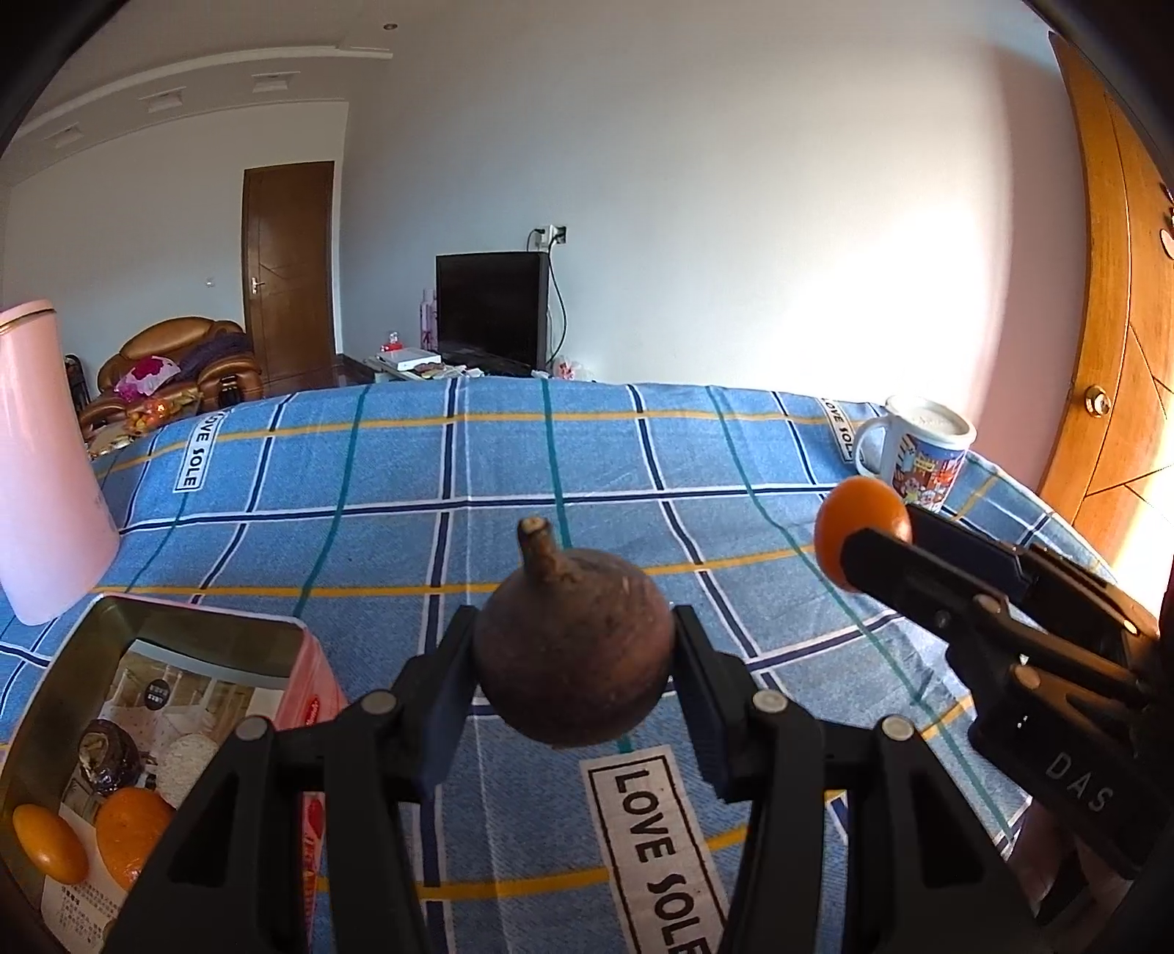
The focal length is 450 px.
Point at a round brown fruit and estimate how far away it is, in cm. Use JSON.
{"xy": [572, 649], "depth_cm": 8.5}
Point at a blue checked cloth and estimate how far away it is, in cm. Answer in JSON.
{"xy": [513, 470], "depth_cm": 32.2}
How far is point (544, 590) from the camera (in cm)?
9.1
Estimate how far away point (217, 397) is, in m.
2.19
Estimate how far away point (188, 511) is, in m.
0.26
